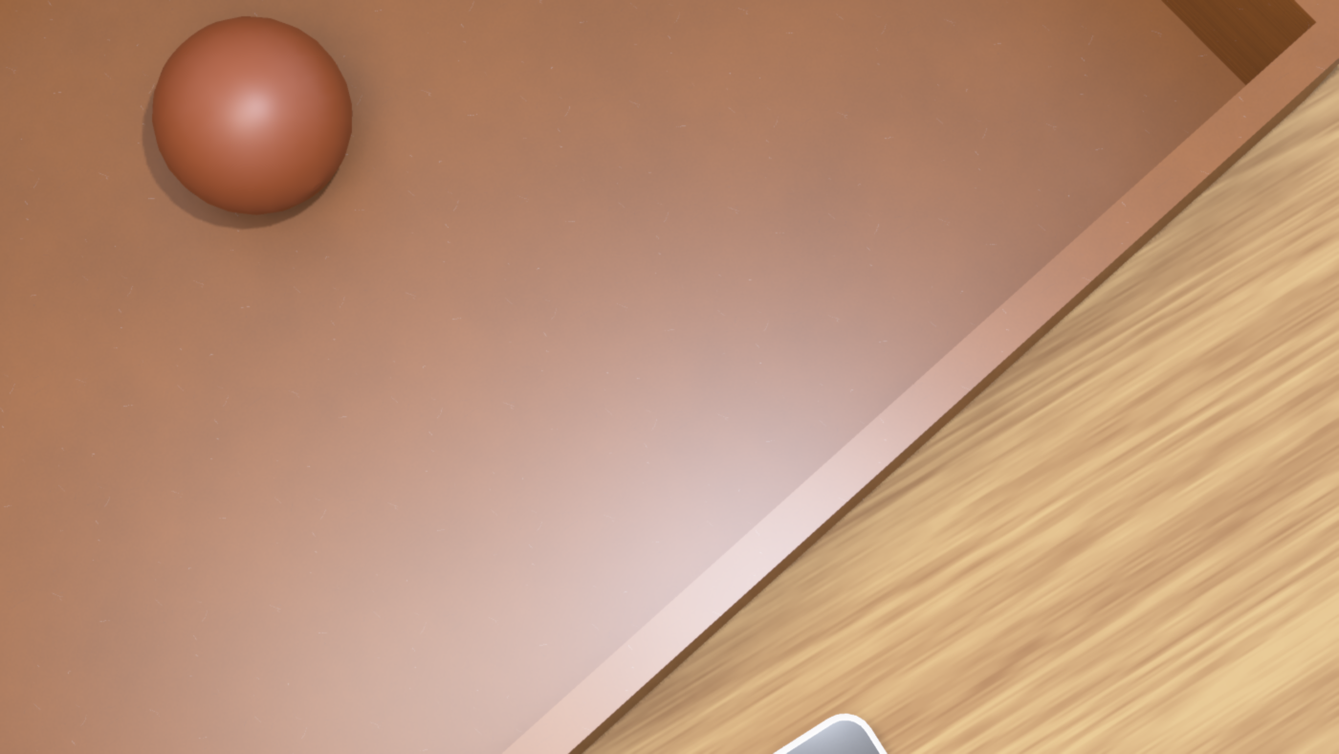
- How long would a straight line from the ball at (252, 115) to the spot at pixel (263, 384) be?
- 100mm
- What's the distance from my viewpoint to the ball at (252, 115)?
- 683mm
- How far is the spot at pixel (1248, 47) located from the spot at pixel (1088, 283)?
- 127mm
- Range to the spot at pixel (454, 598)?
- 717mm
- Checking: how far is the spot at pixel (188, 245) from my camera right now?
- 741mm
